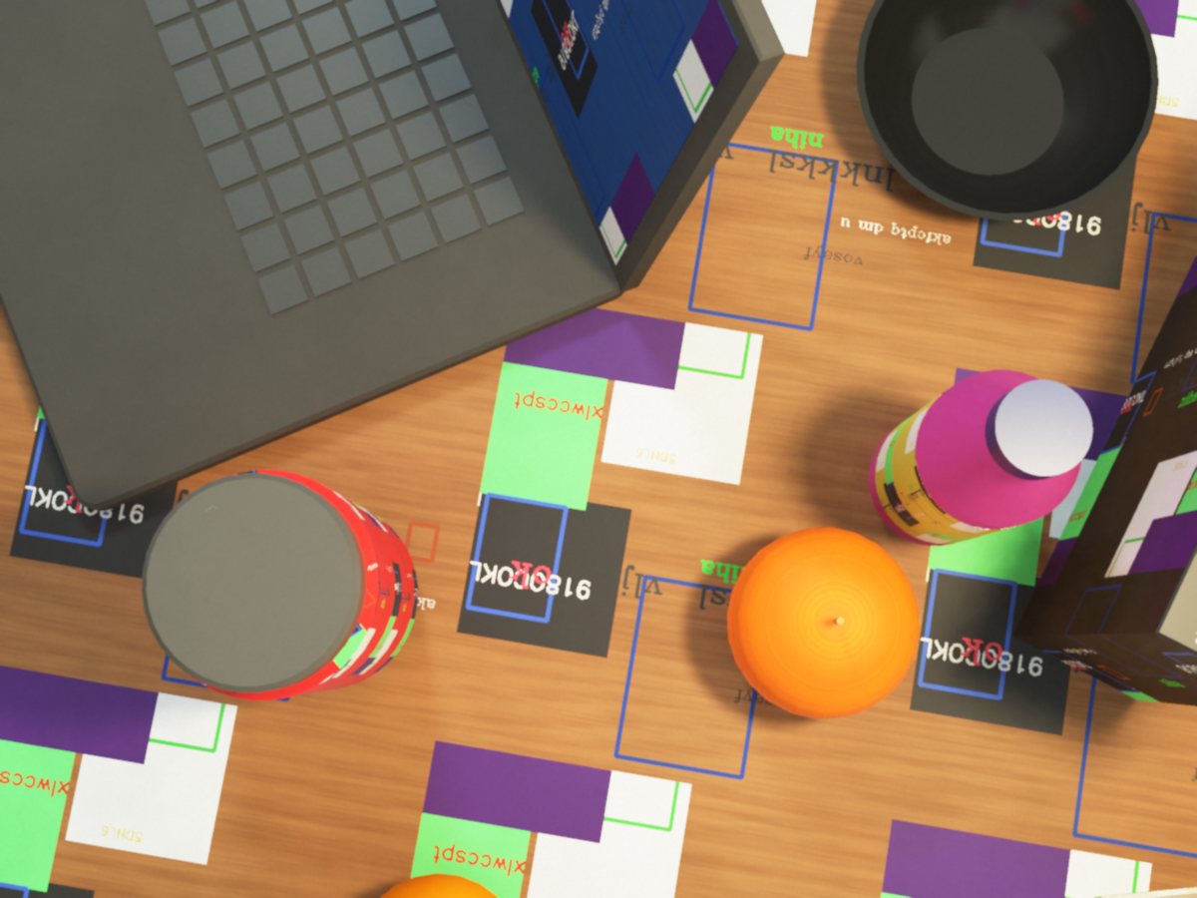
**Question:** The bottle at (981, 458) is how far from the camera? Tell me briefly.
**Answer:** It's 0.496 m away.

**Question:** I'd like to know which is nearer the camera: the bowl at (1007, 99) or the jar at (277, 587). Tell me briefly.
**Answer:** That would be the jar.

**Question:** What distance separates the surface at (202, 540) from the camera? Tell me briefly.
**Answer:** Roughly 0.489 m from the viewpoint.

